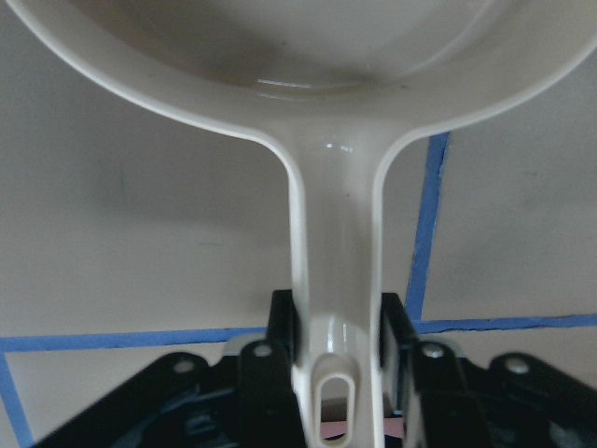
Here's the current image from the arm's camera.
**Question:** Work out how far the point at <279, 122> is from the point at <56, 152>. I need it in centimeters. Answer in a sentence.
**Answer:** Measured point to point, the point at <279, 122> and the point at <56, 152> are 11.1 cm apart.

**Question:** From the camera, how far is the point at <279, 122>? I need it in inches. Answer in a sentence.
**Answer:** From the lens, the point at <279, 122> is about 5.8 in away.

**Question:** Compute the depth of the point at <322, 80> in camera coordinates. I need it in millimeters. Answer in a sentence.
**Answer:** The point at <322, 80> has a depth from the camera of 180 mm.

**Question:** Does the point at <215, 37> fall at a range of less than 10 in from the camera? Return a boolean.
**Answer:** True

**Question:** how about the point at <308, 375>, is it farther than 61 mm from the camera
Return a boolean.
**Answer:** True

